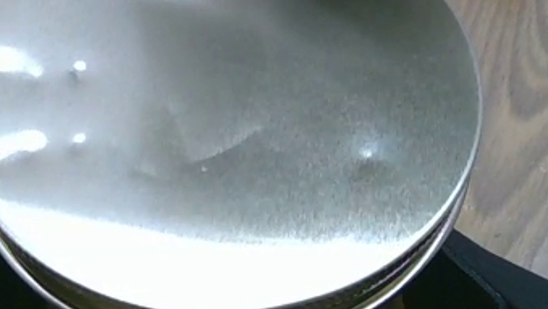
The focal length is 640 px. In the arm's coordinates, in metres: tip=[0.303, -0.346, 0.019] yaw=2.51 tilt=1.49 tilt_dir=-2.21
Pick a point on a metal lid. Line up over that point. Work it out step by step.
Metal lid: at (220, 128)
Going straight down, the gripper lands at: (224, 215)
Error right in the picture: about -0.001 m
Error up in the picture: about -0.016 m, after correcting for the viewing angle (in raw pixels, the point is above the landing spot)
Picture right, in the arm's axes = (cos(yaw), sin(yaw)) = (cos(2.51), sin(2.51)) = (-0.807, 0.590)
Picture up, in the arm's axes = (-sin(yaw), cos(yaw)) = (-0.590, -0.807)
Move = error right * picture right + error up * picture up = -0.001 * (-0.807, 0.590) + (-0.016) * (-0.590, -0.807) = (0.010, 0.012) m
Target = tip + move = (0.303, -0.346) + (0.010, 0.012) = (0.313, -0.334) m
Length of the move = sqrt(0.010^2 + 0.012^2) = 0.016 m
Lined up before moving (within 0.02 m)? 0.016 < 0.02, so yes
